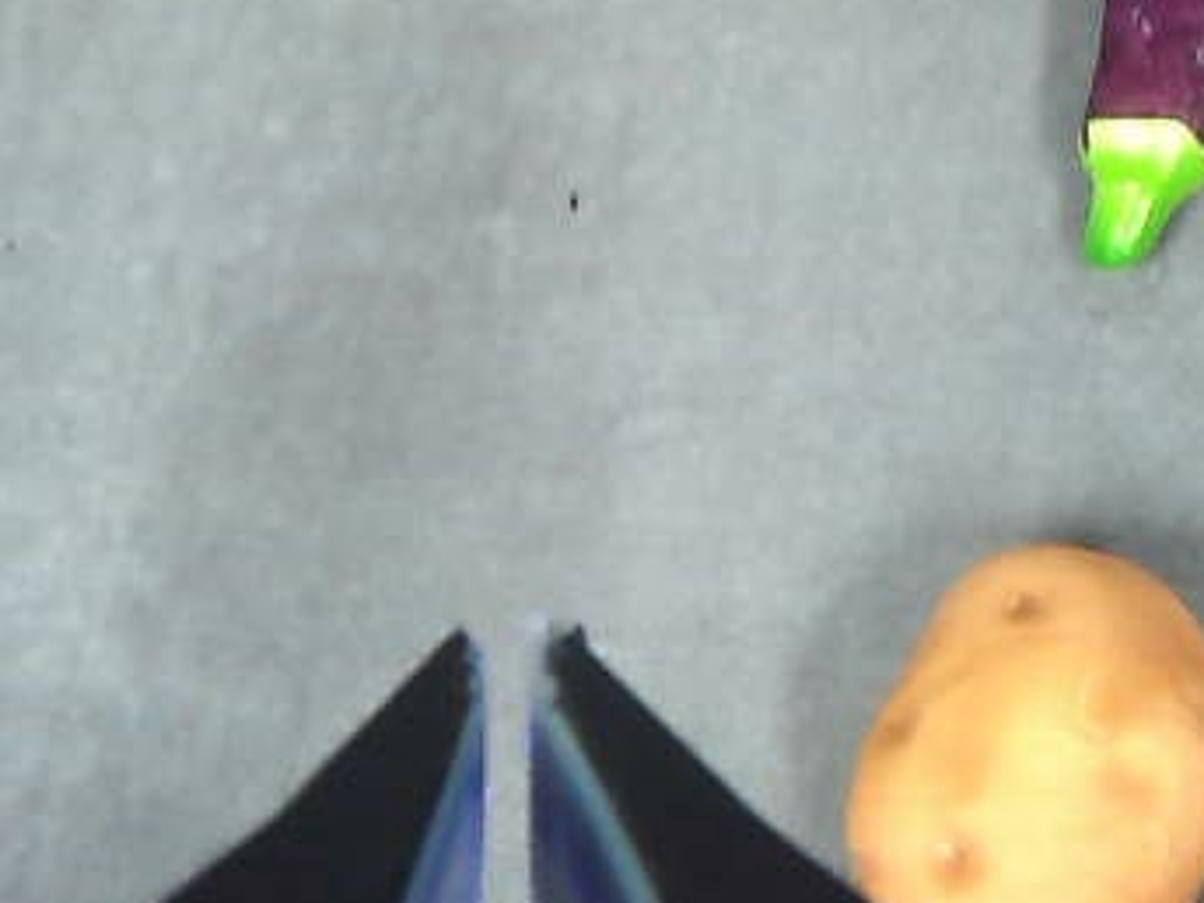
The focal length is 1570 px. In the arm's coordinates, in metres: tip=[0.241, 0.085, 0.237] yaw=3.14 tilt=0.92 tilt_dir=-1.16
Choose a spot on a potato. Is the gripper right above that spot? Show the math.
Potato: at (1048, 761)
Going straight down, the gripper lands at: (984, 898)
Error right in the image: about 0.014 m
Error up in the image: about 0.021 m
Image right, in the arm's axes = (cos(yaw), sin(yaw)) = (cos(3.14), sin(3.14)) = (-1.000, 0.002)
Image up, in the arm's axes = (-sin(yaw), cos(yaw)) = (-0.002, -1.000)
Move = error right * image right + error up * image up = 0.014 * (-1.000, 0.002) + 0.021 * (-0.002, -1.000) = (-0.014, -0.021) m
New position = tip + move = (0.241, 0.085) + (-0.014, -0.021) = (0.227, 0.064) m
Distance to move = sqrt((-0.014)^2 + (-0.021)^2) = 0.025 m
Lined up (within 0.02 m)? 0.025 >= 0.02, so no
